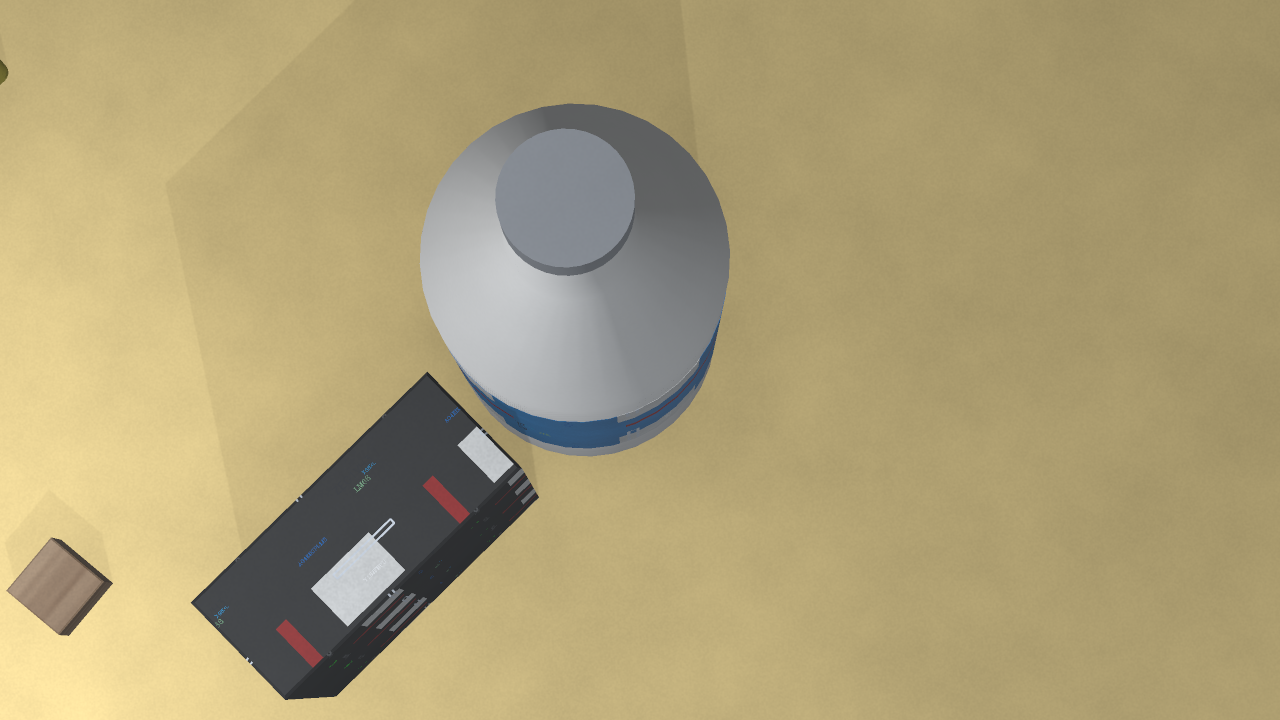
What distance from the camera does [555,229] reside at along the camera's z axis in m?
0.809

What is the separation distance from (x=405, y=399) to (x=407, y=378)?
15.9 centimetres

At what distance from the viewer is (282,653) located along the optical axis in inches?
37.17

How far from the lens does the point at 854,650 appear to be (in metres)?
1.102

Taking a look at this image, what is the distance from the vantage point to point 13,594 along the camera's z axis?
3.555 feet

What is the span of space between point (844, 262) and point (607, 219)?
12.18 inches

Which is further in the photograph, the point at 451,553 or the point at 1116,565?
the point at 1116,565

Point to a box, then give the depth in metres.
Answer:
(368, 545), 0.946 metres

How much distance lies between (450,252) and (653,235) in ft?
0.178

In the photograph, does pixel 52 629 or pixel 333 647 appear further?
pixel 52 629

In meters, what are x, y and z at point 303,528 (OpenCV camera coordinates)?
(-0.084, 0.042, 0.947)

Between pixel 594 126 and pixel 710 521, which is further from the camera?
pixel 710 521

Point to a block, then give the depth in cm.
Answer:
(59,587), 108.4 cm

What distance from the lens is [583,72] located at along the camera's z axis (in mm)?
1116

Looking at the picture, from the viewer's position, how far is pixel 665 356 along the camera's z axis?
0.912m

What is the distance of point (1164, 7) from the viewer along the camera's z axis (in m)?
1.117

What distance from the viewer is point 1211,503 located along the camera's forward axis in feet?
3.626

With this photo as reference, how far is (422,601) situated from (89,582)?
9.9 centimetres

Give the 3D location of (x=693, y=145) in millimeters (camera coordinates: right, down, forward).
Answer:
(16, -63, 1114)
